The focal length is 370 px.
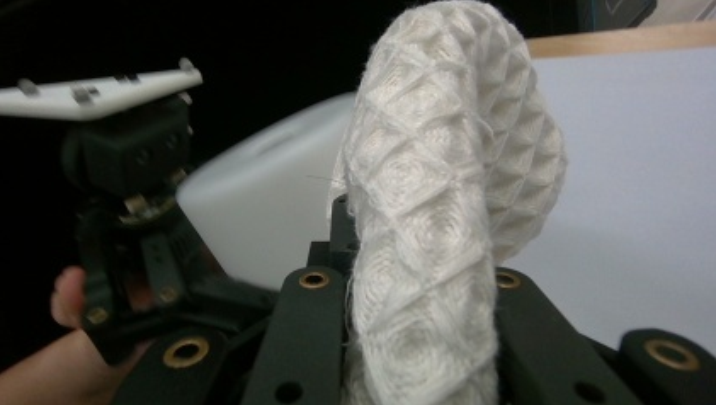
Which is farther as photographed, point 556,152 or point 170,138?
point 170,138

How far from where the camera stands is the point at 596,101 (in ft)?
1.06

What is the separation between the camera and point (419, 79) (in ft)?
0.24

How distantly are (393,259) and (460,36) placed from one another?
51 millimetres

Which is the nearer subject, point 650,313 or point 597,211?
point 650,313

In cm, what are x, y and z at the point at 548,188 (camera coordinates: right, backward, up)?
(6.0, -11.7, 0.5)

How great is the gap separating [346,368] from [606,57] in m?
0.43

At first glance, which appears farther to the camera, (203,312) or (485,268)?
(203,312)

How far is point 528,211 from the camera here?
0.12 metres

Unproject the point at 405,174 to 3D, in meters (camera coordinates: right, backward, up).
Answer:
(0.009, -0.068, 0.005)

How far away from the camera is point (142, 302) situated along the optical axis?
0.521 ft

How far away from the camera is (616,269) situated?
20.5 cm

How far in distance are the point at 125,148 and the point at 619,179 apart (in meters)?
0.29

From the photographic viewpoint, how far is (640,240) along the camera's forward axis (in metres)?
0.21

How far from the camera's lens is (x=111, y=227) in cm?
15.9

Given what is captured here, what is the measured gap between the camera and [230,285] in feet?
0.41

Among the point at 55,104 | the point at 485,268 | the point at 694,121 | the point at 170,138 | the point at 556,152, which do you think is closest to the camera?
the point at 485,268

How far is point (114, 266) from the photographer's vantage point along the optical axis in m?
0.15

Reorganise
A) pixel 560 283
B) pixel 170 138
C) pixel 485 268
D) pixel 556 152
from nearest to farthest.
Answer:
pixel 485 268, pixel 556 152, pixel 170 138, pixel 560 283

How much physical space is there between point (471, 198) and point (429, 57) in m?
0.03

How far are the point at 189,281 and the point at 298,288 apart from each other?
7.9cm

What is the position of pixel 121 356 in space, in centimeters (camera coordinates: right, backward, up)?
(-8.2, -12.7, -5.3)

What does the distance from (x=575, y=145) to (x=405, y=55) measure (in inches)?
10.57
